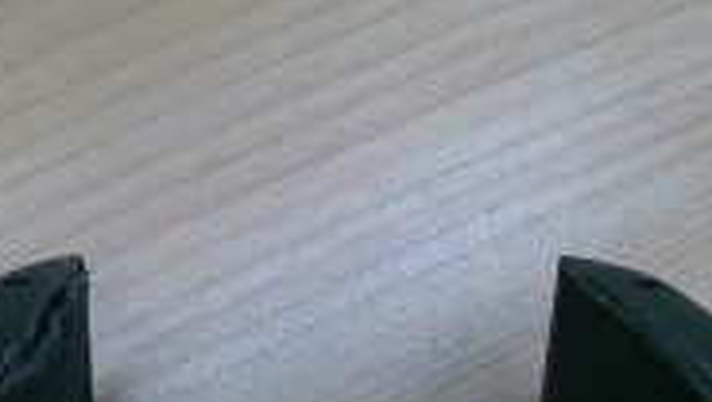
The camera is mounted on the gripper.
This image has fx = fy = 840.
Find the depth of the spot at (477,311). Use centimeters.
11.9
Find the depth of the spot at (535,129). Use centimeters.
13.9
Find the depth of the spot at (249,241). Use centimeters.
12.1
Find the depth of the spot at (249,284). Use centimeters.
11.7
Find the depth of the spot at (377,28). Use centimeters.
14.9
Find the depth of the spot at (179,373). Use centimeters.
10.8
